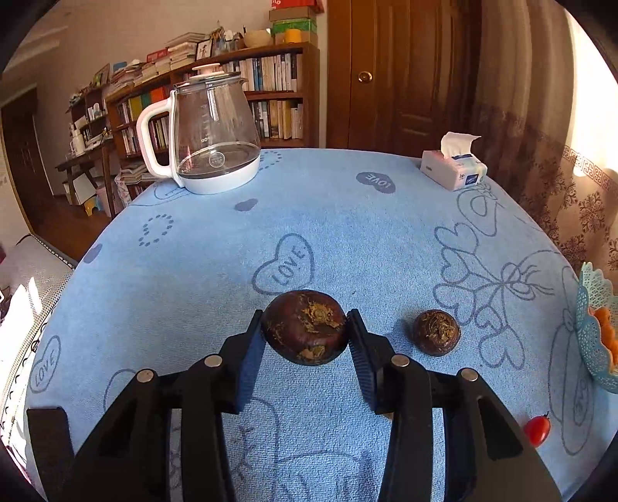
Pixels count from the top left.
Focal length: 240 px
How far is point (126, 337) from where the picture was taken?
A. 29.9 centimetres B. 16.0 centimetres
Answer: B.
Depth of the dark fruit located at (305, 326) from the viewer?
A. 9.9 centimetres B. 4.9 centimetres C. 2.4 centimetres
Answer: A.
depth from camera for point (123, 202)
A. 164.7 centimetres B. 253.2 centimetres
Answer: A.
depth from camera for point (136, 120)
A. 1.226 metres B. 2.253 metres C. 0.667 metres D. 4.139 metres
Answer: A.
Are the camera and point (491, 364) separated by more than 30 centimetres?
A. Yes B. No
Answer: B.
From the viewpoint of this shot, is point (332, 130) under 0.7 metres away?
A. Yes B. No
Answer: B.
